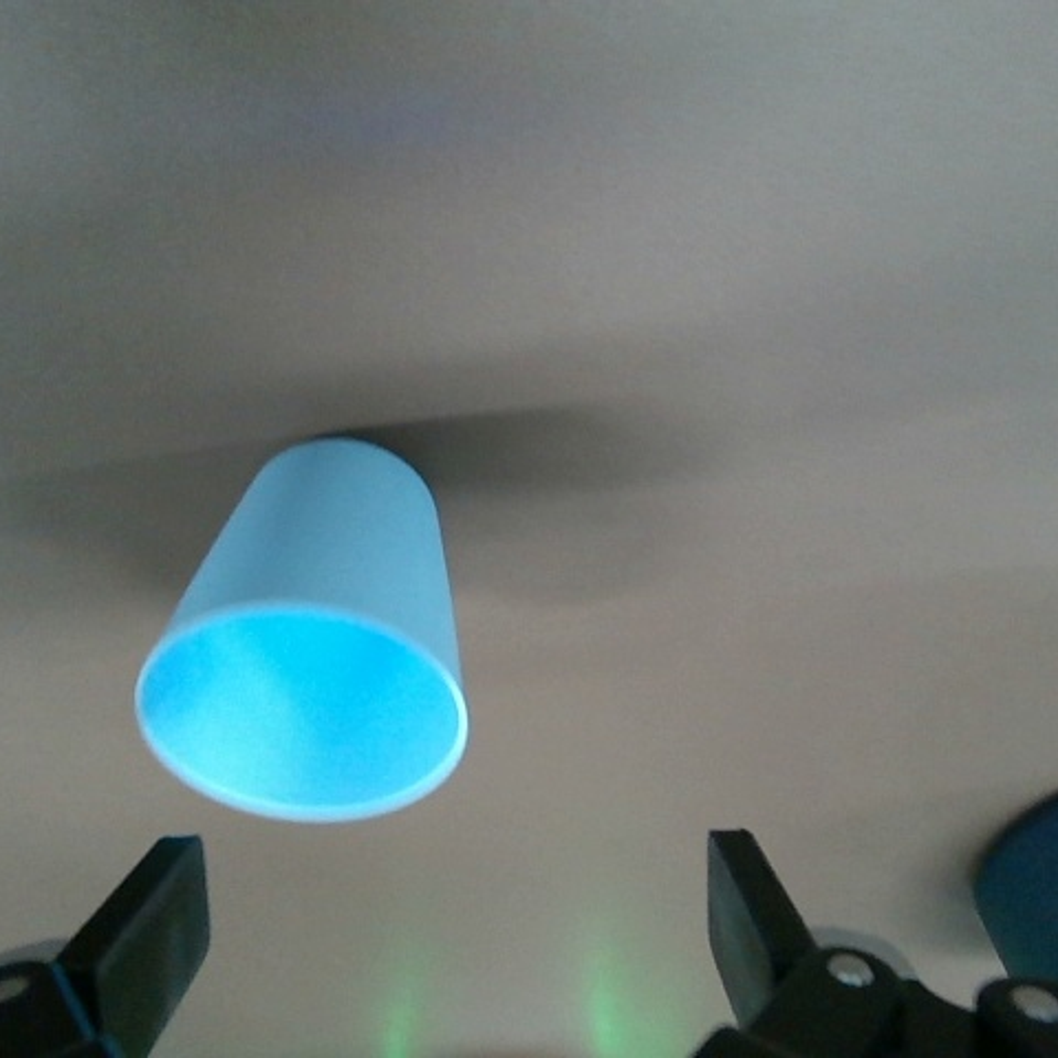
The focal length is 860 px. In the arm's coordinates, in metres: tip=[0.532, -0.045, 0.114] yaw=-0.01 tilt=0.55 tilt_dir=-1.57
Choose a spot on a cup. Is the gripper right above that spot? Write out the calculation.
Cup: at (298, 693)
Spot straight below the gripper: (465, 674)
Gap right in the image ≈ -0.052 m
Gap up in the image ≈ -0.043 m
Image right, in the arm's axes = (cos(yaw), sin(yaw)) = (cos(-0.01), sin(-0.01)) = (1.000, -0.010)
Image up, in the arm's axes = (-sin(yaw), cos(yaw)) = (0.010, 1.000)
Move = gap right × image right + gap up × image up = -0.052 × (1.000, -0.010) + (-0.043) × (0.010, 1.000) = (-0.052, -0.042) m
Goal = tip + move = (0.532, -0.045) + (-0.052, -0.042) = (0.480, -0.087) m
Distance to move = √((-0.052)² + (-0.042)²) = 0.067 m
Lined up (within 0.02 m)? 0.067 ≥ 0.02, so no
